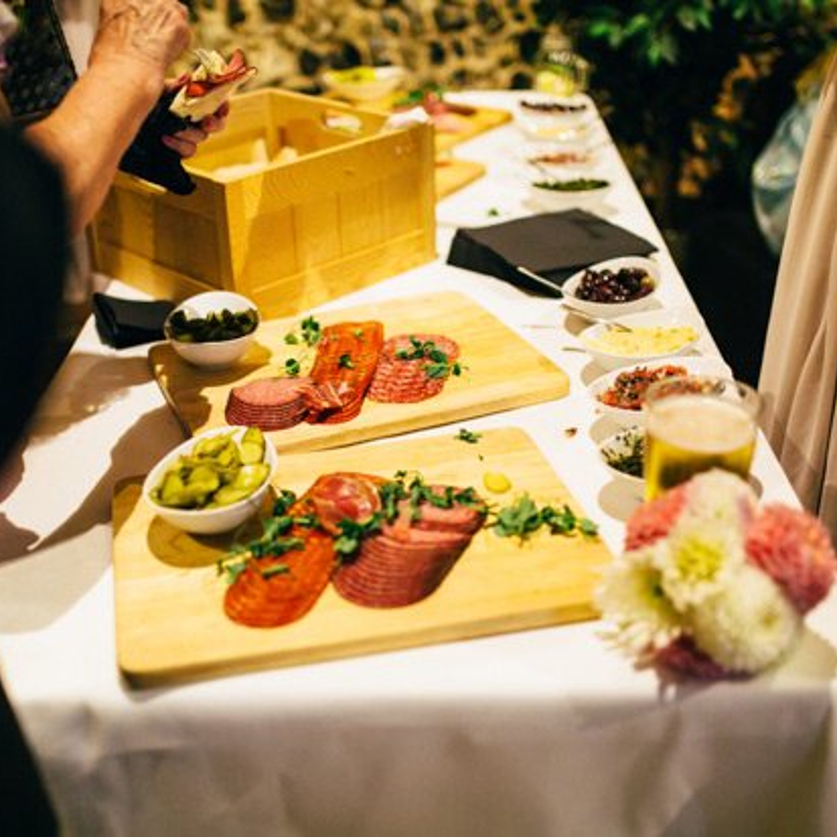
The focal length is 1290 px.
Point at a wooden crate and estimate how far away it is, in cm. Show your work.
Position in the image: (276, 211)
Edge pixels: (94, 248), (430, 179)
Size in the image = √((430 - 94)² + (248 - 179)²) = 343 px
Physical size ≈ 41.2 cm
Depth = focal length × physical size / size in the image = 1290 × 41.2 / 343 = 155.0 cm
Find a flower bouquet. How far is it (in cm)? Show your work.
Position in the image: (716, 578)
Edge pixels: (600, 611), (833, 548)
Size in the image = √((833 - 600)² + (611 - 548)²) = 241 px
Physical size ≈ 16.1 cm
Depth = focal length × physical size / size in the image = 1290 × 16.1 / 241 = 86.2 cm
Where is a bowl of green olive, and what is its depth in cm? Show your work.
Position in the image: (213, 481)
Edge pixels: (153, 509), (274, 450)
Size in the image = √((274 - 153)² + (509 - 450)²) = 135 px
Physical size ≈ 11.0 cm
Depth = focal length × physical size / size in the image = 1290 × 11.0 / 135 = 105.1 cm
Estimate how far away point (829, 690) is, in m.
0.877
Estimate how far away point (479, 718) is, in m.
0.908
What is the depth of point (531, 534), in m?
1.019
